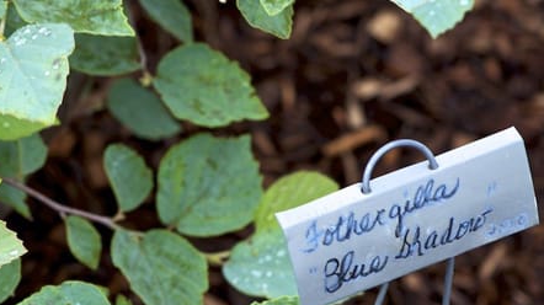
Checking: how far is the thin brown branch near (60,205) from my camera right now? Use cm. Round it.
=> 70 centimetres.
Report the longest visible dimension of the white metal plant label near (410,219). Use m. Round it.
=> 0.08 metres.
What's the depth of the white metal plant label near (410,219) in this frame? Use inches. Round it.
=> 21 inches.
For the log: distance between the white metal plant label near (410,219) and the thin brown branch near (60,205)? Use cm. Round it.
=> 21 centimetres.
